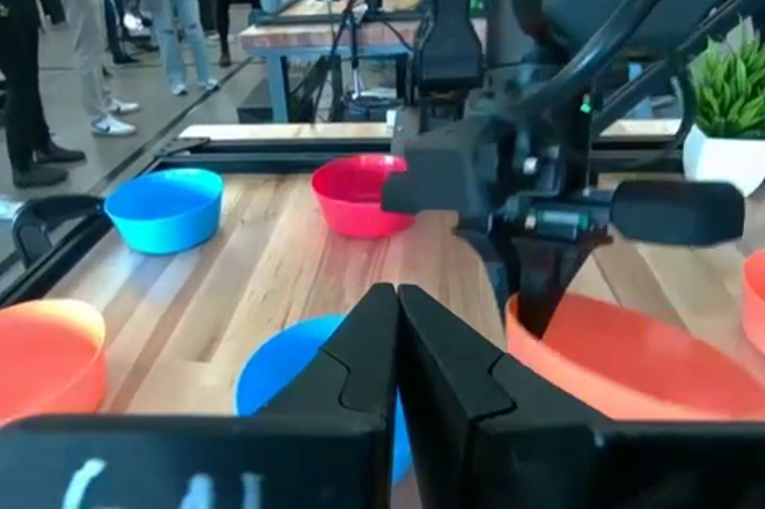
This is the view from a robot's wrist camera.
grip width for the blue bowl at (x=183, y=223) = 11.1 cm.
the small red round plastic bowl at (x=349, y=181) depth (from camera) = 59.5 cm.
